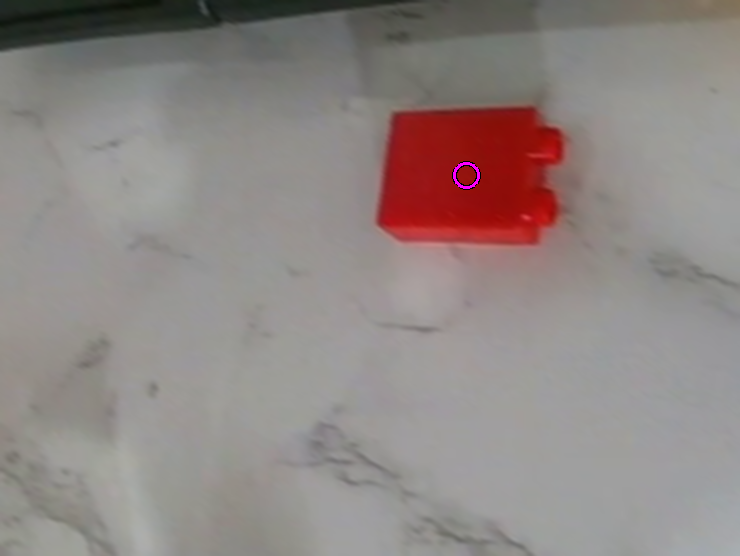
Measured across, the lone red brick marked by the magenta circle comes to 41 millimetres.
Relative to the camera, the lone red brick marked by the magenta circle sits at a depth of 240 millimetres.
